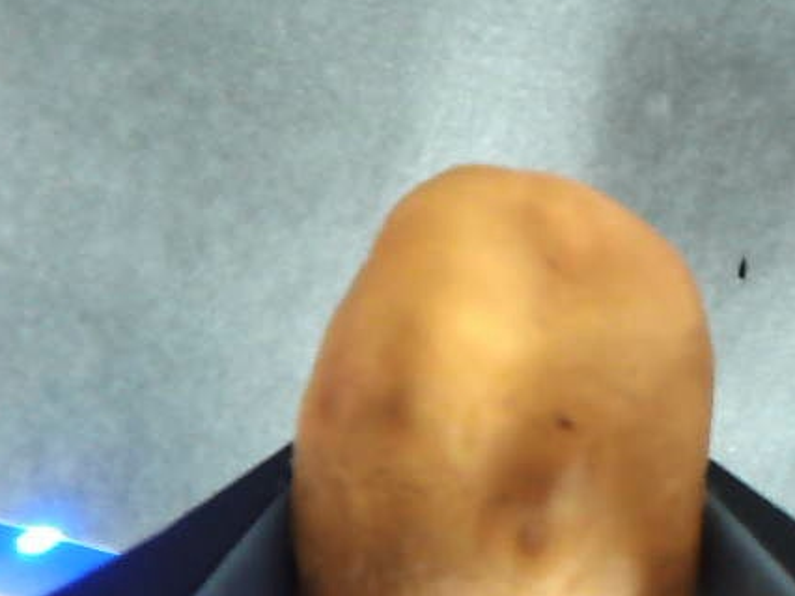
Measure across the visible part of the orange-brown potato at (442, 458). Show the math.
True size ≈ 5.0 cm
Edge pixels: (295, 451), (705, 471)
Apparent size = √((705 - 295)² + (471 - 451)²) = 410 px
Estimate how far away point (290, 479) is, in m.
0.111
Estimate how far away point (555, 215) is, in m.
0.103
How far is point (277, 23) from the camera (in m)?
0.228
